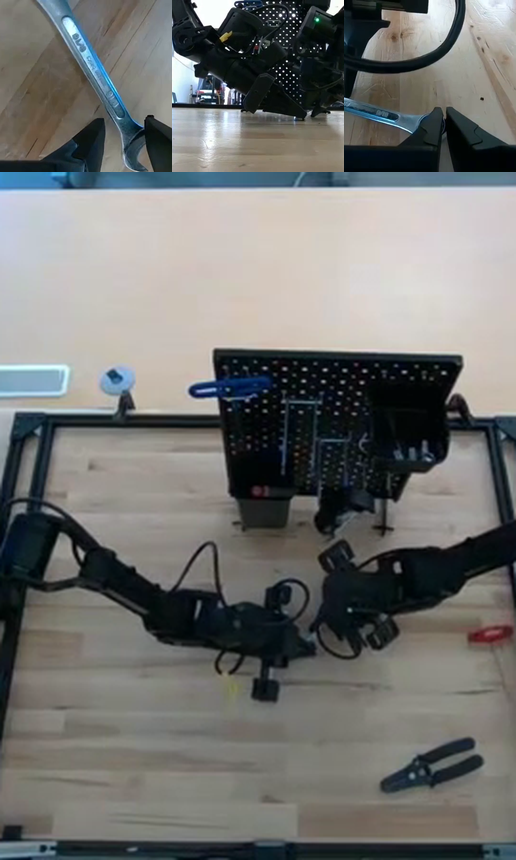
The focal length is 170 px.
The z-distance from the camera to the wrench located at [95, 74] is 0.090 meters.
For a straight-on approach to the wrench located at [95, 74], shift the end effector 0.017 meters to the left and 0.035 meters up.
